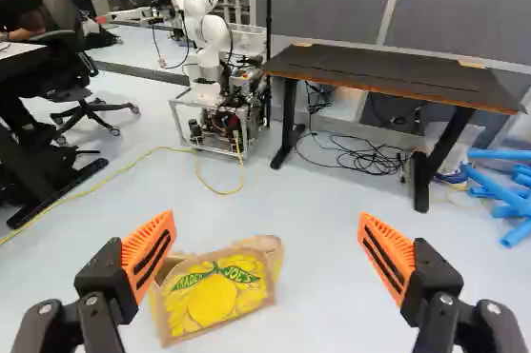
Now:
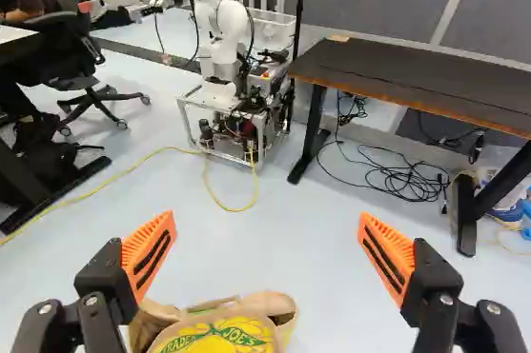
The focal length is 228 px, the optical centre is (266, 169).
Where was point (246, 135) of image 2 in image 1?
[231, 128]
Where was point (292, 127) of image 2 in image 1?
[271, 124]
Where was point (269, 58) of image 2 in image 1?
[246, 64]
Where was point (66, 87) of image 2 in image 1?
[63, 97]
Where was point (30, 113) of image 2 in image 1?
[30, 122]
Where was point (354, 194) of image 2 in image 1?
[328, 173]
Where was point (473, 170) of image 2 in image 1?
[424, 147]
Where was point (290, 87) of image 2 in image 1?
[266, 86]
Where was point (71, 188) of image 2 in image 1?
[72, 187]
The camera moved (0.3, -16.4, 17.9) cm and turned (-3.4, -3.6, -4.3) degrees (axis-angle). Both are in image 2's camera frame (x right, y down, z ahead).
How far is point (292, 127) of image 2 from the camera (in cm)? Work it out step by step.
Same point in image 1: (271, 124)
Lens distortion: small
Corrected for the turn = (271, 124) rotated by (3.4, 3.6, 4.3) degrees = (289, 111)
Shift in y = 111 − 127 = -16 px
Pixels from centre = 111 − 169 = -58 px
Depth = (focal length × move down − pixels from centre × move ahead) ÷ shift = (228 × (-16.4) − (-58) × 17.9) ÷ (-16) = (-3739.2 − (-1038.2)) ÷ (-16) = -2701 ÷ (-16) = 168.8 cm
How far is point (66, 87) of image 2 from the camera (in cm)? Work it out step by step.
Same point in image 1: (63, 97)
Lens distortion: small
Corrected for the turn = (63, 97) rotated by (3.4, 3.6, 4.3) degrees = (89, 72)
Shift in x = 89 − 66 = 23 px
Pixels from centre = 89 − 266 = -177 px
Depth = (focal length × move right − pixels from centre × move ahead) ÷ shift = (228 × 0.3 − (-177) × 17.9) ÷ 23 = (68.4 − (-3168.3)) ÷ 23 = 3236.7 ÷ 23 = 140.7 cm
